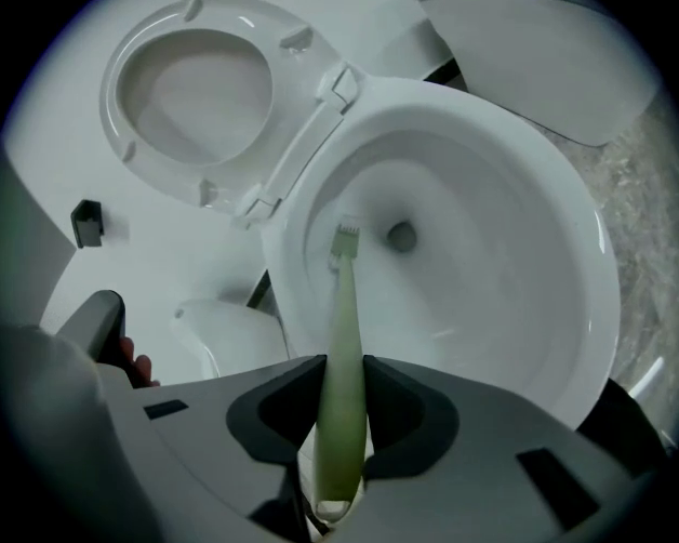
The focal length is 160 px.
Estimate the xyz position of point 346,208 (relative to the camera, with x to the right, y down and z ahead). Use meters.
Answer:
(0.015, -0.138, 0.342)

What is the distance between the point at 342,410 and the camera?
76 millimetres

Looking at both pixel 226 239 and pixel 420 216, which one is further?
pixel 226 239

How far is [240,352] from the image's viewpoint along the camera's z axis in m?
0.681

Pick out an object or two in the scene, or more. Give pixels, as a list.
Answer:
- toilet brush (342, 312)
- toilet bowl (580, 257)

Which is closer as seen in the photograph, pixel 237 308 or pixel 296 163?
pixel 296 163

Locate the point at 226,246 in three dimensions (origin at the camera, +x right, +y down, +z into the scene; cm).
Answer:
(-58.2, -13.3, 74.6)

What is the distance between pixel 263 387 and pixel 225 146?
0.336 meters

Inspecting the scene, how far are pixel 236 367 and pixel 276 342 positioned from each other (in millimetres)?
268

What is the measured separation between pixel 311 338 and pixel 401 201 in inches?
12.52

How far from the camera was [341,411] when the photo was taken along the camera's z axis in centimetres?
7.6

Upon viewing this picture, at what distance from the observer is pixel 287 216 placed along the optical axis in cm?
26.8

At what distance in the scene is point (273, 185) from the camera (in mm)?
249

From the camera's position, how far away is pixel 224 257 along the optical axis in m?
0.792

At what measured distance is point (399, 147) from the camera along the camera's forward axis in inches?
8.77

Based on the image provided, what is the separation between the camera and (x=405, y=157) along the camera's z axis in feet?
0.796

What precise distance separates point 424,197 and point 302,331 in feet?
1.090

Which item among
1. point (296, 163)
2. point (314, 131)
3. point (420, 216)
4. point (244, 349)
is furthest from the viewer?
point (244, 349)
